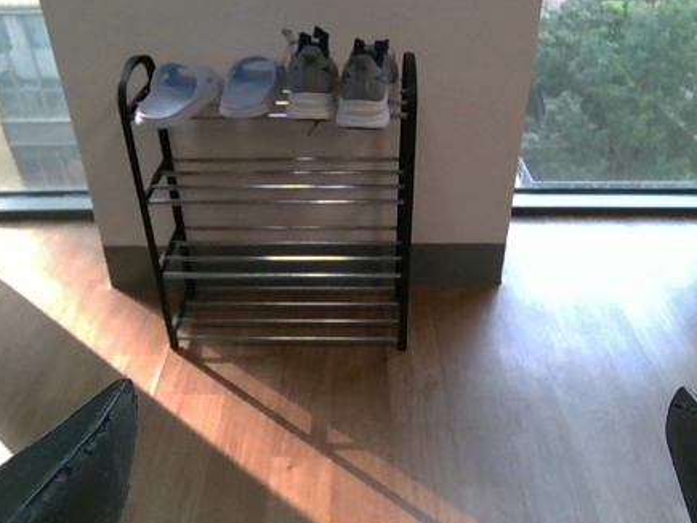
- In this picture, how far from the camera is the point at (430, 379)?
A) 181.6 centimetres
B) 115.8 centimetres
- B
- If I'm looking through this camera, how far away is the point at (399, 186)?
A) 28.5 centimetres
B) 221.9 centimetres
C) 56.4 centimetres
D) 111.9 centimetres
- D
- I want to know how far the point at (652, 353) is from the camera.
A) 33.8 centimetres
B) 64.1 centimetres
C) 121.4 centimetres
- C
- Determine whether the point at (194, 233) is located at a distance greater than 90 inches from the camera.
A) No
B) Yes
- A
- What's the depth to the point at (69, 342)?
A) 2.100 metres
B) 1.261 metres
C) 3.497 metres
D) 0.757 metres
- B
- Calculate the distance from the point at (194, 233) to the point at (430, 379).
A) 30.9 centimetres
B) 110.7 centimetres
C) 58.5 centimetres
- C
